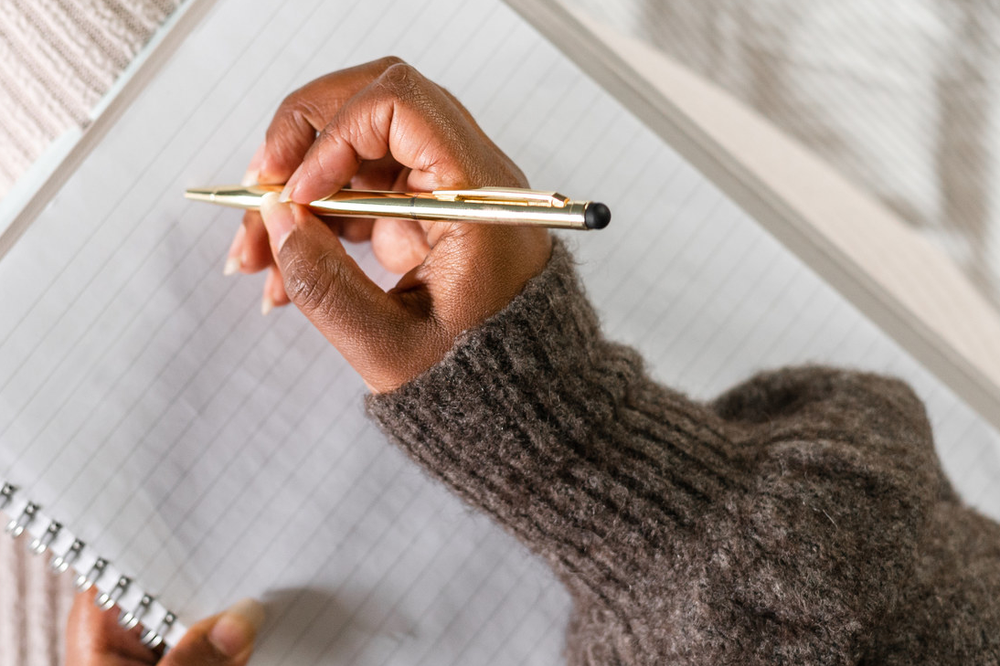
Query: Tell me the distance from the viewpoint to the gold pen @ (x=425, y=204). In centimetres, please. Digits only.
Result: 51.3
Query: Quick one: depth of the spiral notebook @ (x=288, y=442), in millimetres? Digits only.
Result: 604
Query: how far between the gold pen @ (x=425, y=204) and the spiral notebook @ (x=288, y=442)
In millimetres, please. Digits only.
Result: 123
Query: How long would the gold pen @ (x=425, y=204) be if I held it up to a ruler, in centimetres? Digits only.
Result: 11.1
